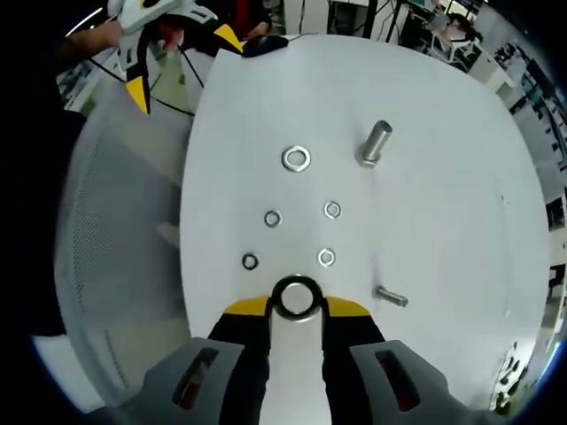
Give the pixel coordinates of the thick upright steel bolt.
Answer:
(375,142)

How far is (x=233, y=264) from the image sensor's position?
0.652ft

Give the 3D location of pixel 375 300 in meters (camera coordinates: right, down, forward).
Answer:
(0.095, 0.094, 0.180)

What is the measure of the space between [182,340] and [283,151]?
0.940 ft

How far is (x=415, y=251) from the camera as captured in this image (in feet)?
0.618

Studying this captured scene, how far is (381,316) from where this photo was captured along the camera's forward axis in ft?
0.573

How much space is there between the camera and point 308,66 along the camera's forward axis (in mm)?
267

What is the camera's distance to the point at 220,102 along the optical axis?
0.841 ft

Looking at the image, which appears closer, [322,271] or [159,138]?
[322,271]

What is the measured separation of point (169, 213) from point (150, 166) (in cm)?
7.5

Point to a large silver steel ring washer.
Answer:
[277, 297]

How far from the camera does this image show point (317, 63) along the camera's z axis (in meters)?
0.270

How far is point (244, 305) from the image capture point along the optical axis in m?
0.090

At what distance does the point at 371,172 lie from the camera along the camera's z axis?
0.701 ft

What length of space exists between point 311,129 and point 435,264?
242 mm

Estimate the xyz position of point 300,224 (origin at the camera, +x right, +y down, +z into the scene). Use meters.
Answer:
(0.012, 0.009, 0.204)

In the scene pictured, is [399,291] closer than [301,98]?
Yes

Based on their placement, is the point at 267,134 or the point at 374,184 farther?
the point at 267,134

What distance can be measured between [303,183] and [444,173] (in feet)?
0.721
